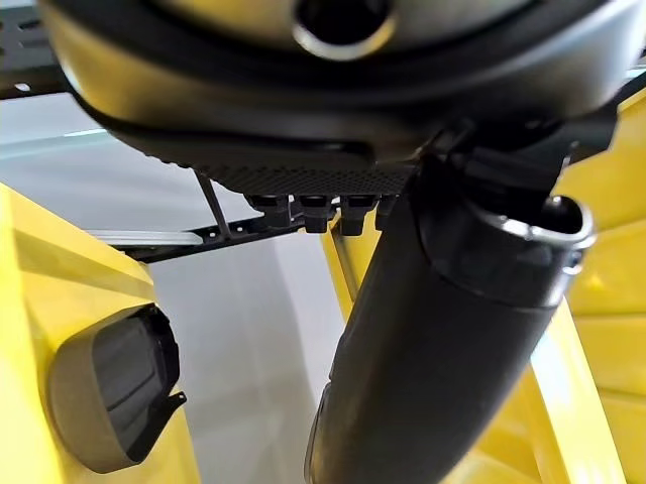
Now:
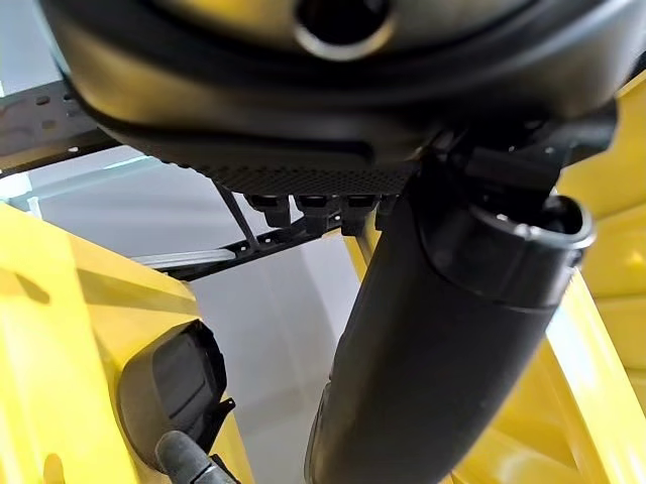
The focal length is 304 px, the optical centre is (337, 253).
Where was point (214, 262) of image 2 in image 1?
[178, 246]
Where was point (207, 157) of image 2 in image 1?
on the gripper
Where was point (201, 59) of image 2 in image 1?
on the gripper
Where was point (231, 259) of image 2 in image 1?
[198, 244]
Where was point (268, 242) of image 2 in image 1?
[240, 231]
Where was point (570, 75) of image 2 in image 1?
on the gripper
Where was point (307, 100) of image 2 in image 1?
on the gripper
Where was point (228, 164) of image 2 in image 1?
on the gripper
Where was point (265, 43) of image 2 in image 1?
on the gripper
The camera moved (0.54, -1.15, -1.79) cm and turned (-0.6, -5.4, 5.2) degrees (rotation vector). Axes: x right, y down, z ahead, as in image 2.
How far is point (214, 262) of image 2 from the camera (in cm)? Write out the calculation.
Match in image 1: (178, 246)
Lens distortion: small
Corrected for the turn = (178, 246) rotated by (0.6, 5.4, -5.2) degrees = (213, 256)
Shift in y = 256 - 262 = -6 px, too small to triangulate
Depth by eye ~ 56.9 cm
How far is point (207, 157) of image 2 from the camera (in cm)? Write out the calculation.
Match in image 1: it moves with the camera, so can't triangulate
Depth by eye ~ 5.7 cm
